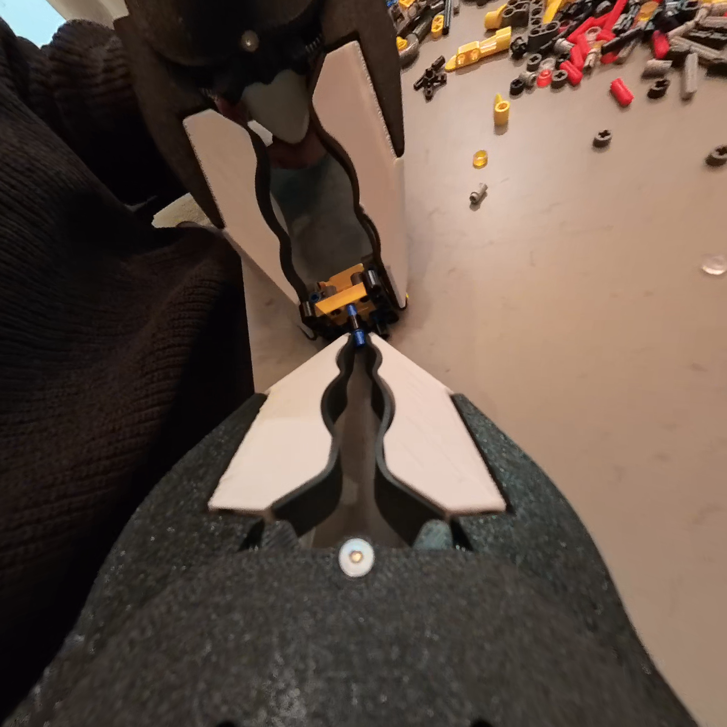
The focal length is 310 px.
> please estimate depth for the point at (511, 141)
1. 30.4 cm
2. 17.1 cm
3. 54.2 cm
2.
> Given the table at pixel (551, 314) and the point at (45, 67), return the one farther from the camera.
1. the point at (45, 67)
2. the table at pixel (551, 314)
1.
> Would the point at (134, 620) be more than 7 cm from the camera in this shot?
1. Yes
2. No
2.
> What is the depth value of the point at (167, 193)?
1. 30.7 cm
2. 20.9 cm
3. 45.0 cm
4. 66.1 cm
1.
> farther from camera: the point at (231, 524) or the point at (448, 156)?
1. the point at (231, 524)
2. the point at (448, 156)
2.
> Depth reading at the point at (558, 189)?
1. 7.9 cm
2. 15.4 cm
2.
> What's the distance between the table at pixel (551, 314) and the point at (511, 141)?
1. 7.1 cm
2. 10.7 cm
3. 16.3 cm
2.
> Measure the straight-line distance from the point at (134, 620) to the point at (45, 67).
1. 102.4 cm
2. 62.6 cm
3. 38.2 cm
3.
